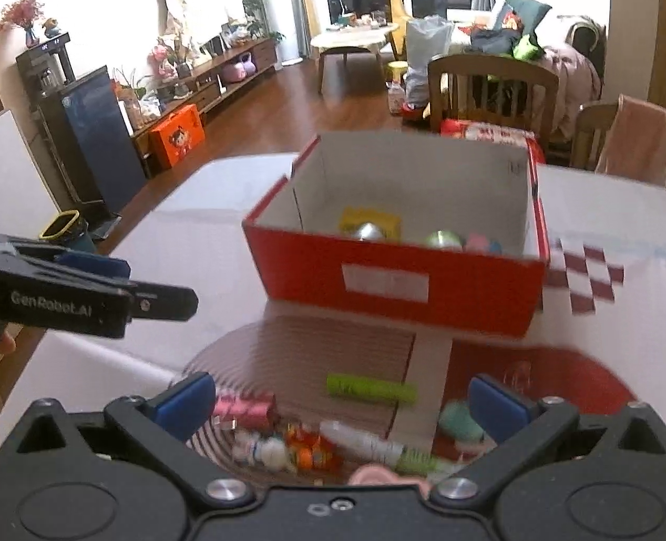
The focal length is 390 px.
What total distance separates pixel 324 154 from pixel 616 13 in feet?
6.229

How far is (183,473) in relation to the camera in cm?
5.7

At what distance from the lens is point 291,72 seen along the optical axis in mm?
4036

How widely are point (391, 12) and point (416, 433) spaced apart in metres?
4.722

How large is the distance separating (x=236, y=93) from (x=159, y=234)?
138.72 inches

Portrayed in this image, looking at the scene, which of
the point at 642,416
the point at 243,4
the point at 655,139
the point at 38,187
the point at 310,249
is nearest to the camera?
the point at 642,416

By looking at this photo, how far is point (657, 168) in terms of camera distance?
2.437ft

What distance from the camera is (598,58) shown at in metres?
1.426

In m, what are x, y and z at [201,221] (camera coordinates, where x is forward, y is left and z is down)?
(0.581, 0.204, -0.077)

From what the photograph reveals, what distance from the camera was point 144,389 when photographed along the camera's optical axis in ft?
1.170

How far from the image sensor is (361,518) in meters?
0.049

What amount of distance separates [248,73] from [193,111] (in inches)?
46.61

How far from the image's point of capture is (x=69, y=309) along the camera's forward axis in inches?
4.84

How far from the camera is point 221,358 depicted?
381 millimetres

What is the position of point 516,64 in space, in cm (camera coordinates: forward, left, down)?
(105.4, -59.5, -68.1)

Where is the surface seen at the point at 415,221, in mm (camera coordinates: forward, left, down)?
(495, -106, -64)

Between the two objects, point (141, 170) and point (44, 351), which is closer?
point (44, 351)

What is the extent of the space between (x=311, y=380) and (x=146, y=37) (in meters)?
3.308

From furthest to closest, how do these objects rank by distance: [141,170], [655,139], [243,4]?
[243,4] > [141,170] > [655,139]

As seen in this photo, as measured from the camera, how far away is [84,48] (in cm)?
197.0

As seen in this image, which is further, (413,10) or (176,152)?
(413,10)

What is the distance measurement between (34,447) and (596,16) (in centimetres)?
239.9

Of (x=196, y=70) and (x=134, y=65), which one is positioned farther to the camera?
(x=196, y=70)
